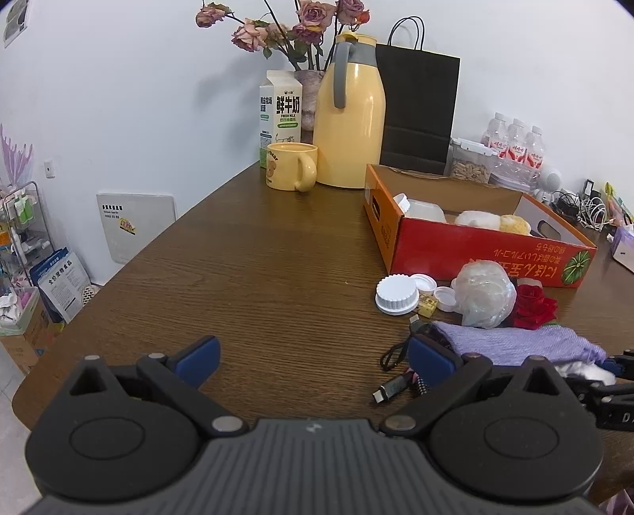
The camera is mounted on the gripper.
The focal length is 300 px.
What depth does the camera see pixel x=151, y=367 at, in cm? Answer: 8.2 centimeters.
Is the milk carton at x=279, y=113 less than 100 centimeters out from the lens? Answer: Yes.
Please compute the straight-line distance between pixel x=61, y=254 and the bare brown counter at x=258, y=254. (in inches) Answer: 58.0 inches.
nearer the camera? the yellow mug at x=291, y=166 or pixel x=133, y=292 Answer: Pixel x=133, y=292.
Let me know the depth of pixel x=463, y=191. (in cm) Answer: 47.8 centimeters.
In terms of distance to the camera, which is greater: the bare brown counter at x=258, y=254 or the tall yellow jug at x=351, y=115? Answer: The tall yellow jug.
